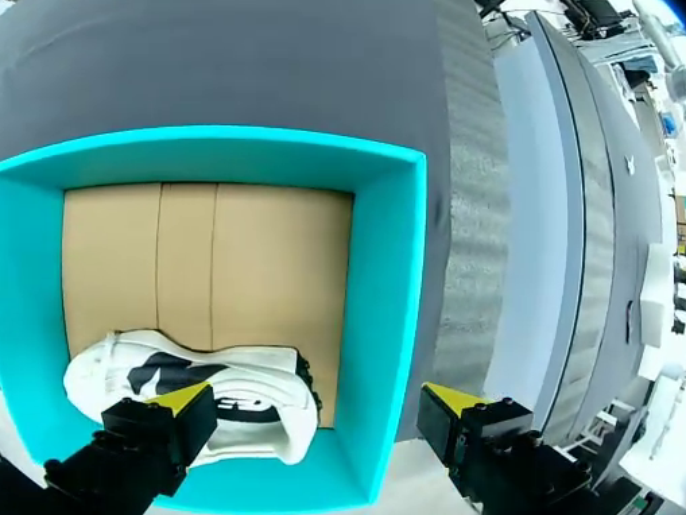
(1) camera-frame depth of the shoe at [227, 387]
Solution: 0.199 meters.
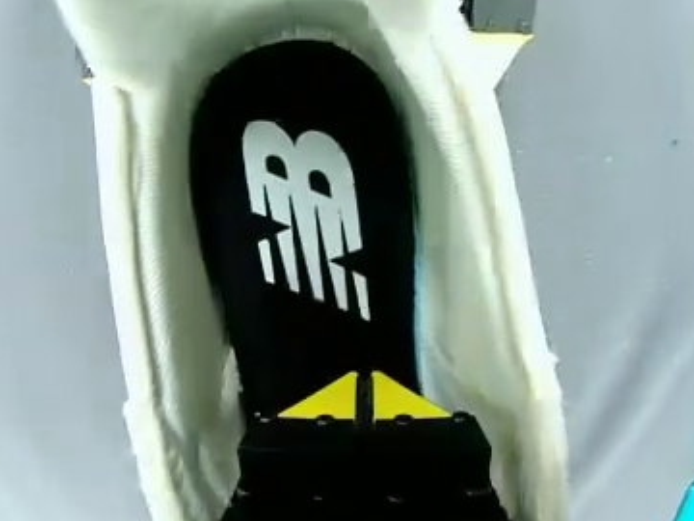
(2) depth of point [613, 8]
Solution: 0.122 meters.
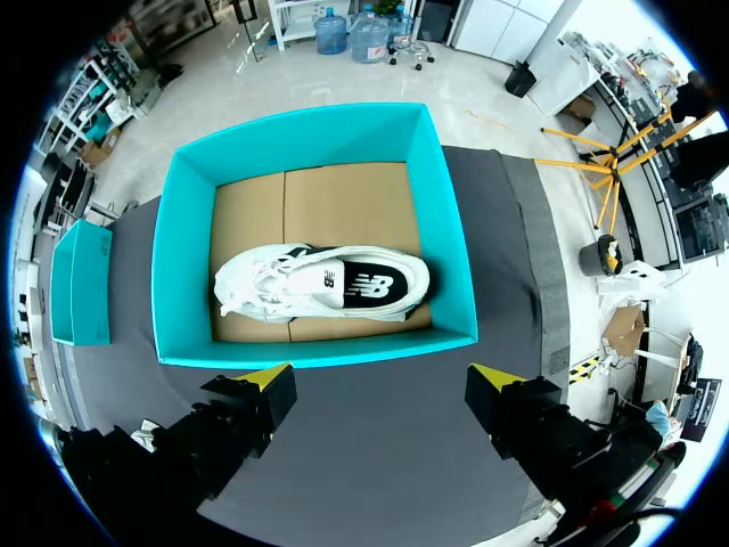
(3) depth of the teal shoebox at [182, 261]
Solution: 0.256 meters.
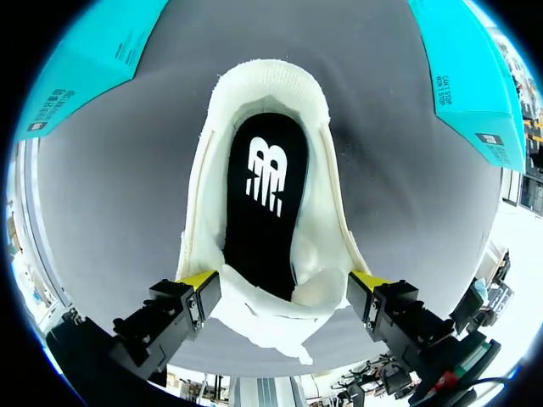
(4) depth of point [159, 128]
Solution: 0.138 meters.
